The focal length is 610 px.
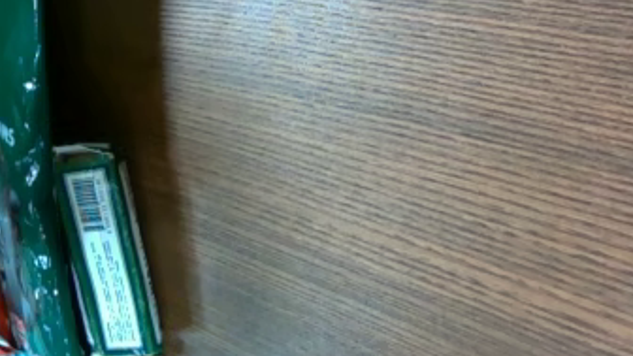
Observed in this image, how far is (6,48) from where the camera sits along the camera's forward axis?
0.242m

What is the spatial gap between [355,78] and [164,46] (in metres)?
0.083

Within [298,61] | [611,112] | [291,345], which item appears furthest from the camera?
[291,345]

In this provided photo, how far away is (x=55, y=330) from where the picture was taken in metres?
0.267

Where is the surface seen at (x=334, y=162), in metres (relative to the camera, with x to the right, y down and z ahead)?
(0.005, -0.005, 0.217)

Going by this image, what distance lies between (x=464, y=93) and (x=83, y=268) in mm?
168

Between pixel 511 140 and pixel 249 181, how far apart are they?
9.6 cm

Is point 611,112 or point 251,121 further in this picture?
point 251,121

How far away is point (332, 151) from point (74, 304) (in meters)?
0.140

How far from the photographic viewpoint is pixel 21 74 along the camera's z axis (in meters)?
0.240

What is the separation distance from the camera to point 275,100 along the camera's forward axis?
222 mm

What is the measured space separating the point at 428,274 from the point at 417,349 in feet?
0.096

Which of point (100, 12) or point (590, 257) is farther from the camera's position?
point (100, 12)

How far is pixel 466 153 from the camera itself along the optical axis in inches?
7.65

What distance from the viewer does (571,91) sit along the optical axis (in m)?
0.177

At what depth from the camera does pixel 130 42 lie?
0.819 feet

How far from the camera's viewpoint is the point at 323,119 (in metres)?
0.215

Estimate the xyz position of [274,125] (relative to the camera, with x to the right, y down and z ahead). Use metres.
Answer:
(-0.016, -0.019, 0.225)

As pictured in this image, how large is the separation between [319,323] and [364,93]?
89 millimetres

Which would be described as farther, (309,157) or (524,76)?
(309,157)

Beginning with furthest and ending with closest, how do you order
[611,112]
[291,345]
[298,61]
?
[291,345], [298,61], [611,112]

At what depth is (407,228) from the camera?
20.9 cm

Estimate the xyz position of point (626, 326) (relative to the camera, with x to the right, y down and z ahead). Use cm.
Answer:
(8.7, 4.2, 18.3)
